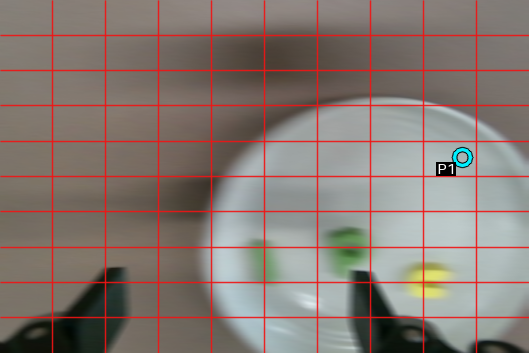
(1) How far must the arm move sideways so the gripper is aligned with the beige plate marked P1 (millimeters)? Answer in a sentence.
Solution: It's 125mm to the right.
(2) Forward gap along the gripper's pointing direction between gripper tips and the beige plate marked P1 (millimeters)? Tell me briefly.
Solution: Estimated 62mm.
